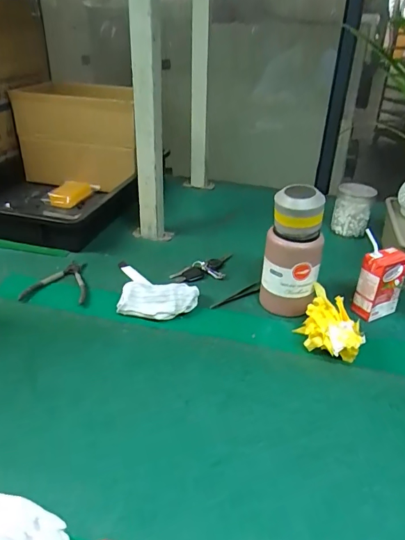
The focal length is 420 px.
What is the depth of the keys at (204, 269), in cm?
79.3
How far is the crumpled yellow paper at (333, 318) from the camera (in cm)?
61.9
